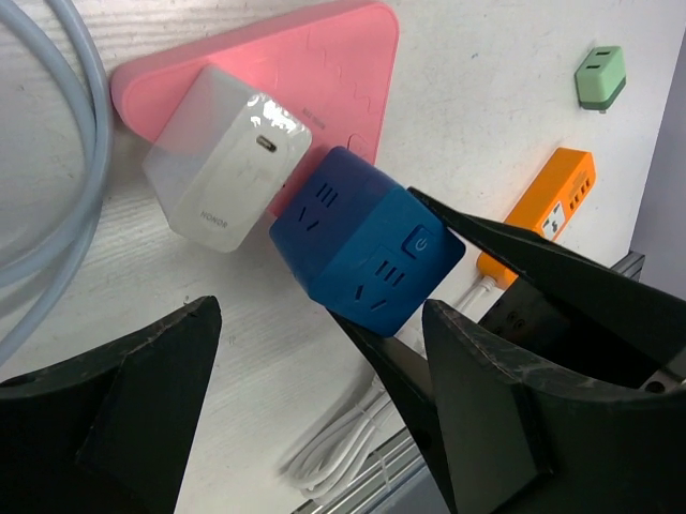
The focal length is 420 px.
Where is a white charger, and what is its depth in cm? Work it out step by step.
Location: (226, 155)
Endpoints: (172, 229), (265, 94)
Size in the image = sqrt((265 - 172)**2 + (229 - 94)**2) = 164 px
Real size ~ 5.9 cm
Depth = focal length * real size / size in the image = 420 * 5.9 / 164 = 15.1 cm
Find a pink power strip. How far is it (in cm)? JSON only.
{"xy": [306, 59], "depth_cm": 19.0}
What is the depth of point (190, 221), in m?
0.15
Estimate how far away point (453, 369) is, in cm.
10.9
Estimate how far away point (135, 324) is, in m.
0.23
